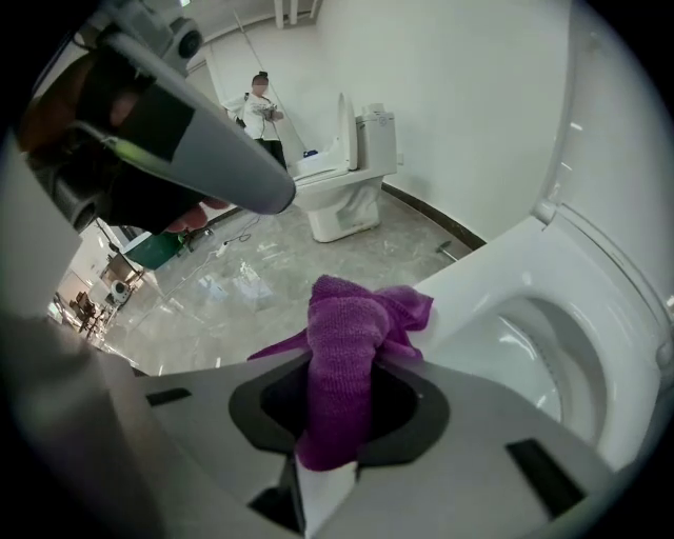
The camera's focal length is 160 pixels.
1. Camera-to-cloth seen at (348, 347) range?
78 mm
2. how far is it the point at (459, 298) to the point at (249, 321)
883 mm
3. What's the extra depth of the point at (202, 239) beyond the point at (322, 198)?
1111 mm
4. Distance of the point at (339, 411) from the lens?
65 mm
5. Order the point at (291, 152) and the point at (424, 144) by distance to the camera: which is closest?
The point at (424, 144)
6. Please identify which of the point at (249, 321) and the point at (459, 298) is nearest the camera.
The point at (459, 298)
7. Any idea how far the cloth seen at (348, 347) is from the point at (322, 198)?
911 mm
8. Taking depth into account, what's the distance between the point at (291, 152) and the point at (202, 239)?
1892 mm
